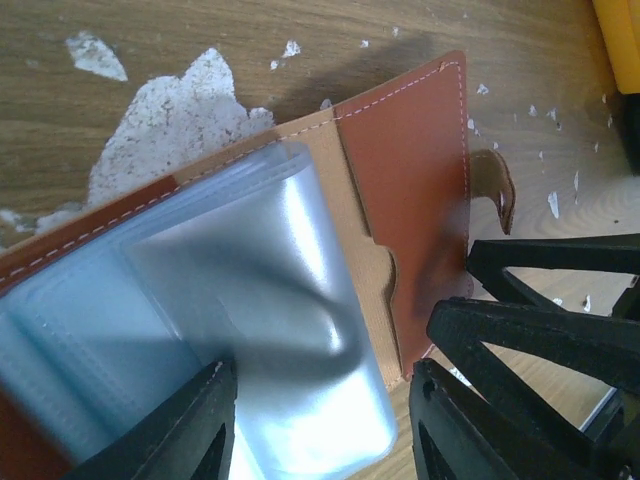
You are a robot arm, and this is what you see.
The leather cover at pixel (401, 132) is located three inches from the end effector's fingertips.
